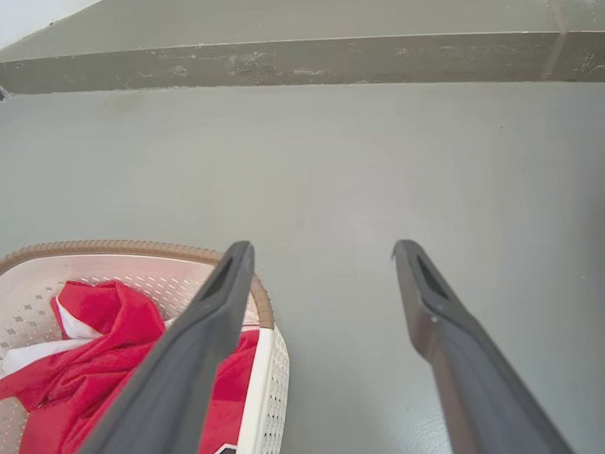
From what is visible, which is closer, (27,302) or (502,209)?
(27,302)

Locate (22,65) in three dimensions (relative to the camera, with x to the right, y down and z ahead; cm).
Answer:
(-53.7, -31.1, 67.4)

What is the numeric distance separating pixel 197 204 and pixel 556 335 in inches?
17.03

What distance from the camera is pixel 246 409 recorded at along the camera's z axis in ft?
0.68

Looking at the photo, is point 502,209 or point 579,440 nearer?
point 579,440

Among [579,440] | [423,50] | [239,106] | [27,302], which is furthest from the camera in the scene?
[239,106]

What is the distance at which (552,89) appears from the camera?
0.47m

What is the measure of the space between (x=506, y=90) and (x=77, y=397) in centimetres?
60.3

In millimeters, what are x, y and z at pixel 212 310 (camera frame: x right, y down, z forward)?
(-20, 19, 80)

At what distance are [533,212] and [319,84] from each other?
35.6 centimetres

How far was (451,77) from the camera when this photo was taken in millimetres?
501

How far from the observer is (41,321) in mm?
342

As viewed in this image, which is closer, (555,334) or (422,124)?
(555,334)

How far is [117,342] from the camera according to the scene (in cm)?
32.9

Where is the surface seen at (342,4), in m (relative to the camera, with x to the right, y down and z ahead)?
(0.061, -0.344, 0.543)

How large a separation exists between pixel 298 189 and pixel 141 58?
38.2 cm

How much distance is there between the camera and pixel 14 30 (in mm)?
694

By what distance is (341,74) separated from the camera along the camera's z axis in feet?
1.77

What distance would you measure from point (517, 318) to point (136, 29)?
0.73m

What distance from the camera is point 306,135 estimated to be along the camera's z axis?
514 mm

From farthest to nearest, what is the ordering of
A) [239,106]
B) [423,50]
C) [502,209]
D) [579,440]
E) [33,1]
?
[33,1] > [239,106] > [423,50] > [502,209] > [579,440]

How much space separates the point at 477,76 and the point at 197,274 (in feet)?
1.51

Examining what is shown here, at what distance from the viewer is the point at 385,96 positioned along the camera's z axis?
1.713 feet
